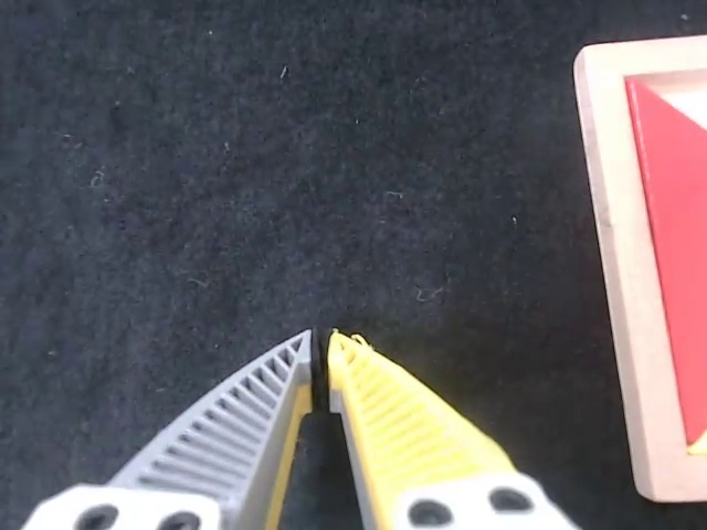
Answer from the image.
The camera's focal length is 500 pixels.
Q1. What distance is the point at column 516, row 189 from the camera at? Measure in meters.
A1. 0.146 m

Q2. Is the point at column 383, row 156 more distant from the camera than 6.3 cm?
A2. yes

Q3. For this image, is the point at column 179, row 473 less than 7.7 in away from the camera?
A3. yes

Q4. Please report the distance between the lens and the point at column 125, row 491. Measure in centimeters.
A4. 7.4 cm

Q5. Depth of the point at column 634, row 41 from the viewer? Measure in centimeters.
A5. 15.0 cm

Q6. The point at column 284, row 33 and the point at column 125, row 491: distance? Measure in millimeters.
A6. 137 mm

